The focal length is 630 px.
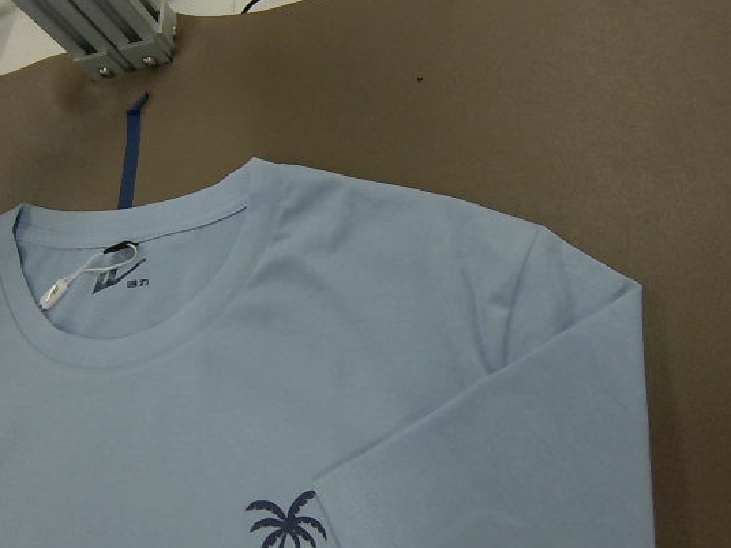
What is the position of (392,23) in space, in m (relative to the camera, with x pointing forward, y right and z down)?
(0.372, 0.016, -0.149)

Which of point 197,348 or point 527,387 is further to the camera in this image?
point 197,348

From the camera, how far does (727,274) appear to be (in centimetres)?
27.8

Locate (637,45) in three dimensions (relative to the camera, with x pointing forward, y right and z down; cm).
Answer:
(32.5, 14.1, -11.9)

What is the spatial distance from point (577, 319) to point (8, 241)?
0.340 meters

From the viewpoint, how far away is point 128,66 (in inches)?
15.91

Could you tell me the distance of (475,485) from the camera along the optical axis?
0.901 ft

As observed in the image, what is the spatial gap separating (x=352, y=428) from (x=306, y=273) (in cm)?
8.4

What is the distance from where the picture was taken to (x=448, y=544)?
0.885ft

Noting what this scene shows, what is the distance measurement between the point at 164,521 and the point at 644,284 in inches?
9.97

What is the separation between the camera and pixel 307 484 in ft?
0.974

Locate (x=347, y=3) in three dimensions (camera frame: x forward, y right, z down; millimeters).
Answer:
(386, -11, -168)

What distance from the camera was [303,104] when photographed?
0.370 meters

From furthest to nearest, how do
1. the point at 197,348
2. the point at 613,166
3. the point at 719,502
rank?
the point at 197,348, the point at 613,166, the point at 719,502

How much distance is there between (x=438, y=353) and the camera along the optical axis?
300 mm

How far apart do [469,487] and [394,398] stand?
0.051 metres

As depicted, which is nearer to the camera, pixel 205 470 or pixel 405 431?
pixel 405 431

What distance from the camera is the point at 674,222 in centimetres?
29.1

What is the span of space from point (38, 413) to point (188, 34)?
0.812ft

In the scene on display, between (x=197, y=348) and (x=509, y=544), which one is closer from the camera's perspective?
(x=509, y=544)

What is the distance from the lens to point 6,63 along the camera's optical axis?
61.5cm

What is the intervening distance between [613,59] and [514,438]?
200 millimetres

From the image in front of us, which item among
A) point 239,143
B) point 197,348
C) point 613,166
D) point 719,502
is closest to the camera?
point 719,502
